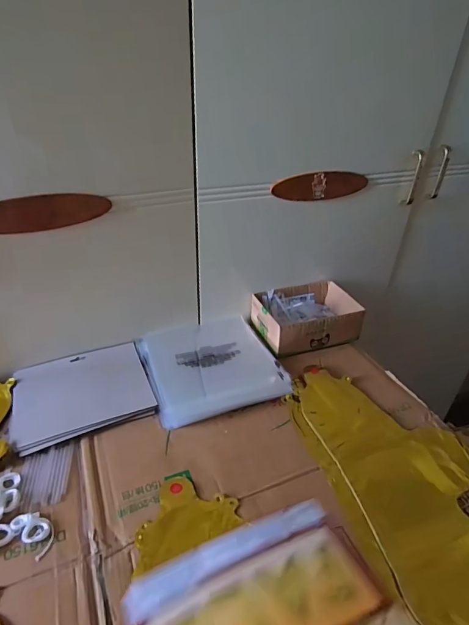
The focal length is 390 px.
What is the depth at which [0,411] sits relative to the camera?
591mm

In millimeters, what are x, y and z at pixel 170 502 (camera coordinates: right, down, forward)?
(-79, 236, 479)

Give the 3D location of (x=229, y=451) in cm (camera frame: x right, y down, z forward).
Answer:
(-0.7, 19.7, 54.6)

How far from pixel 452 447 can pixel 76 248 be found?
671mm

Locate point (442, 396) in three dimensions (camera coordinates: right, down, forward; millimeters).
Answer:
(773, 312, 1437)

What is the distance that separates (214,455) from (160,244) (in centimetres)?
39.5

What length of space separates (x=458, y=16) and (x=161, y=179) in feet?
1.869

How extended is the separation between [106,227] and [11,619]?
0.540 m

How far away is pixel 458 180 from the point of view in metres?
1.074

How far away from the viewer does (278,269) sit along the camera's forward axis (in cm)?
89.1

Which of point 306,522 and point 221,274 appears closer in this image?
point 306,522

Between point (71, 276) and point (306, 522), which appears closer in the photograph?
point (306, 522)

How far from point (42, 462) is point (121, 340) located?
0.249 metres

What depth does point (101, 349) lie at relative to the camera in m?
0.700

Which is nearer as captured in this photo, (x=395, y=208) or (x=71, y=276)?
(x=71, y=276)

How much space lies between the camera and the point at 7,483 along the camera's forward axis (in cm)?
49.3

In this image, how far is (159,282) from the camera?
2.429ft

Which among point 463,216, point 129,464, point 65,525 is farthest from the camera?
point 463,216

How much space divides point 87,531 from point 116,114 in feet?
2.225

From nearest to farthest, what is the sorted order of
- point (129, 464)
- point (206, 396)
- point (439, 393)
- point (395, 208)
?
1. point (129, 464)
2. point (206, 396)
3. point (395, 208)
4. point (439, 393)

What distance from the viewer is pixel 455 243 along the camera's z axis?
46.09 inches

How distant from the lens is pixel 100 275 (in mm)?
688

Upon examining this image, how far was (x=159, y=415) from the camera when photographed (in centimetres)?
59.2
